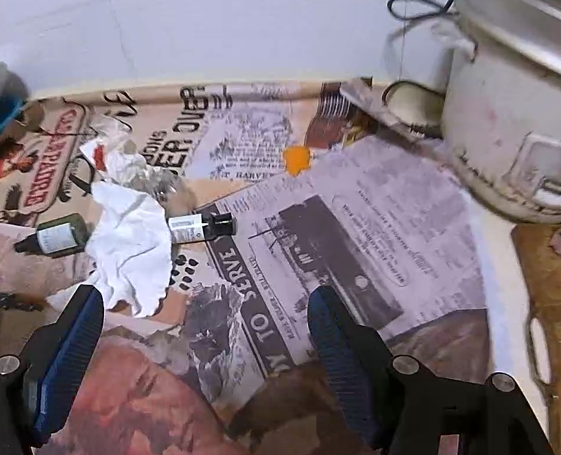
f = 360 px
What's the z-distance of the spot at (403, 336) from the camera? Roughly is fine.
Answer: 30 centimeters
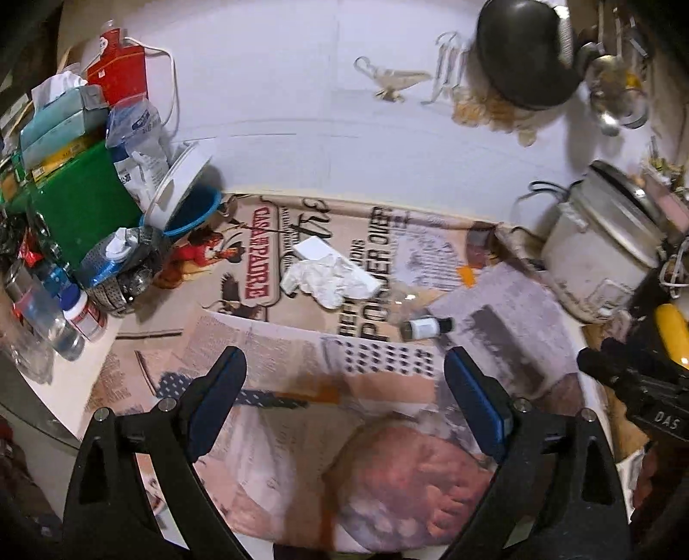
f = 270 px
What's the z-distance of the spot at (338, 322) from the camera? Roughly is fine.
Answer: 36 centimeters
